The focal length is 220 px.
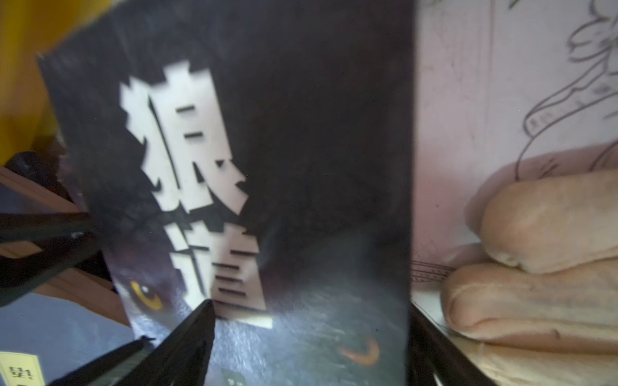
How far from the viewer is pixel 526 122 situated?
0.239 ft

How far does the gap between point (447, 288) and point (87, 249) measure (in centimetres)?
18.9

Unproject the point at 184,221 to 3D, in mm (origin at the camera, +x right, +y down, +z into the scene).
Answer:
(-47, 12, 85)

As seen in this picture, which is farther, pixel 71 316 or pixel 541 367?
pixel 71 316

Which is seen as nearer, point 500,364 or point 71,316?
point 500,364

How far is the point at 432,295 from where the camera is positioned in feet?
0.34

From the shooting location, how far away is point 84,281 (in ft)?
0.51

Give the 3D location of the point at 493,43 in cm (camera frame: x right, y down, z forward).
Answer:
(6.2, -4.4, 7.0)

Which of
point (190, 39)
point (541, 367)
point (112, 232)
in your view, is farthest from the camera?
point (112, 232)

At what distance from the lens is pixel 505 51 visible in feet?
0.23

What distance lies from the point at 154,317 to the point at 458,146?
0.532ft

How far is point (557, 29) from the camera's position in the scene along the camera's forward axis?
64 mm

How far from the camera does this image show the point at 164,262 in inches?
3.91

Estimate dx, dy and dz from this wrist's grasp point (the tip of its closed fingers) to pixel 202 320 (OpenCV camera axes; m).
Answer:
(-0.040, -0.003, -0.011)

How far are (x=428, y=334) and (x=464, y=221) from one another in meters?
0.04

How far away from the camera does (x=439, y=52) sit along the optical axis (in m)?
0.08

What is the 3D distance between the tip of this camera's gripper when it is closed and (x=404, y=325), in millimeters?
42

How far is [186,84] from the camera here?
0.07m

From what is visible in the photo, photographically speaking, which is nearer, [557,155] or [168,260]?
[557,155]

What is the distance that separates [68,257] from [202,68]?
13.8cm

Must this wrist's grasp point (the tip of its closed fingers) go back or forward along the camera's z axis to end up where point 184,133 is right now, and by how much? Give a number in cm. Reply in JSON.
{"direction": "back", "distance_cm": 2.4}

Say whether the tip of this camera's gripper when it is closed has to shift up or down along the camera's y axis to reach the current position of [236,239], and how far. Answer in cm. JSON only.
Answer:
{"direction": "up", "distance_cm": 3.3}

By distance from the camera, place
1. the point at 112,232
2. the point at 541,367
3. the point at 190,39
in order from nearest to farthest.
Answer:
the point at 190,39 → the point at 541,367 → the point at 112,232

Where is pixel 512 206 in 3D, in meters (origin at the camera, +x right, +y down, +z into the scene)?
(0.075, 0.006, 0.077)

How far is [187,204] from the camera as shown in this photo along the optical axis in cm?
8.2

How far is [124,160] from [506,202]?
0.479ft
